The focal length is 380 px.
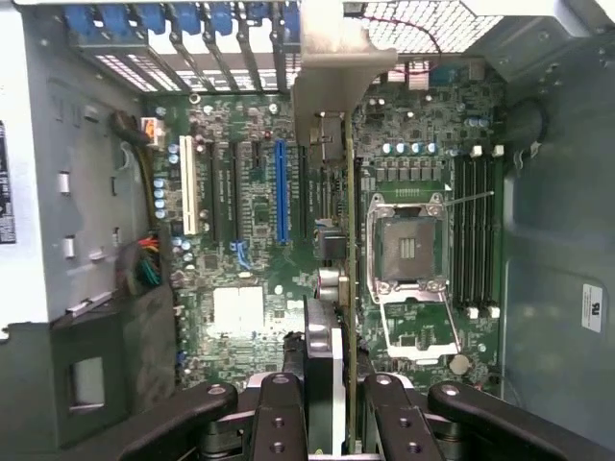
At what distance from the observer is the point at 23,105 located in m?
0.194

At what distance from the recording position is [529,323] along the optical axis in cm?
31.8

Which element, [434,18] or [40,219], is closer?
[40,219]

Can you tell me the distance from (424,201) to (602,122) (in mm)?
146

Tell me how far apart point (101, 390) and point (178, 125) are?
0.222m

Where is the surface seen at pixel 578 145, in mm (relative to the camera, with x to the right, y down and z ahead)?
(183, -60, 252)

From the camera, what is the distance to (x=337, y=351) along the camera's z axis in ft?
0.384

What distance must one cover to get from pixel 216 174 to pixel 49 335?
0.607 feet

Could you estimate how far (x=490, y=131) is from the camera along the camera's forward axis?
1.136 ft

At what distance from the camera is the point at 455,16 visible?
0.236m

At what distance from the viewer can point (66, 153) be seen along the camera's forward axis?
22.6cm

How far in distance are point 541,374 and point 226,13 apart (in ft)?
1.136

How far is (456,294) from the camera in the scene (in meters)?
0.355

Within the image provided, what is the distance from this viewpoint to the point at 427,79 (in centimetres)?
31.2

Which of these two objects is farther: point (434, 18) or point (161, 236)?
point (161, 236)

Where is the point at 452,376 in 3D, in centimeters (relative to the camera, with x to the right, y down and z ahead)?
(14.2, 13.8, 36.6)

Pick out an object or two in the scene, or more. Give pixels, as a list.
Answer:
- gpu [332,114]
